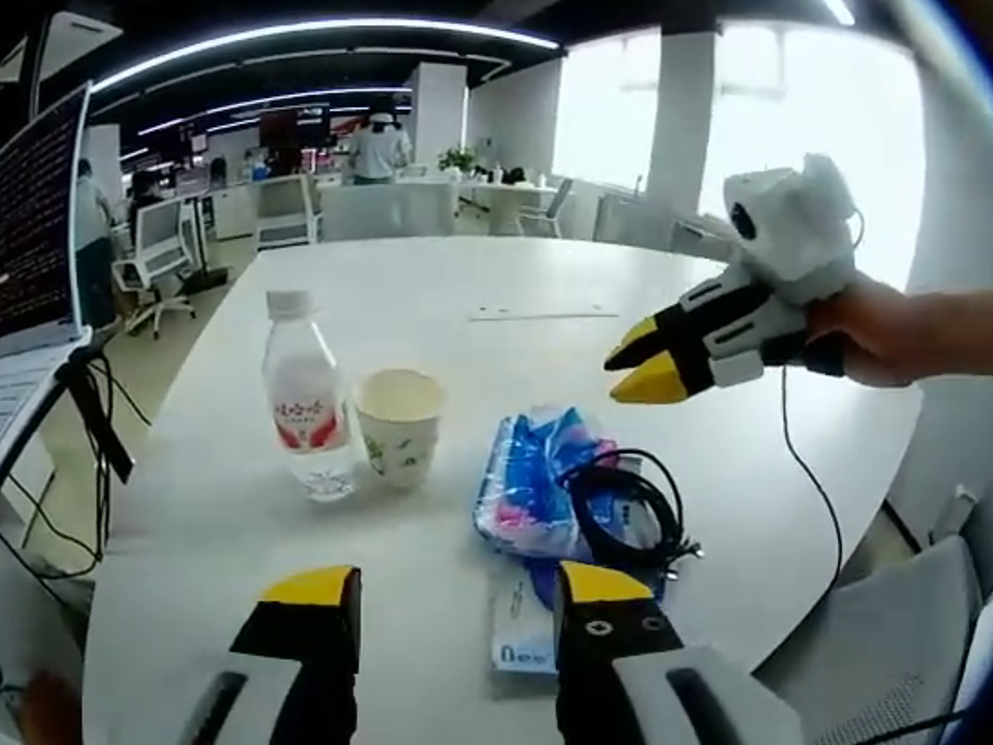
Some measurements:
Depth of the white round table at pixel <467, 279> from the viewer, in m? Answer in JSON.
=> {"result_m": 0.757}
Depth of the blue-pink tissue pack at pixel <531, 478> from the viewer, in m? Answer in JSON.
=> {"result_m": 0.294}
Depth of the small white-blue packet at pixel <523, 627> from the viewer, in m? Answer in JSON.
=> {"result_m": 0.212}
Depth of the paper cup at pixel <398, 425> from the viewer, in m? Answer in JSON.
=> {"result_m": 0.266}
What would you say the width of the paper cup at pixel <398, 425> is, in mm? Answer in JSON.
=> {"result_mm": 56}
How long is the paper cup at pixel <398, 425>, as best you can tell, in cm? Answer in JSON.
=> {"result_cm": 9.7}
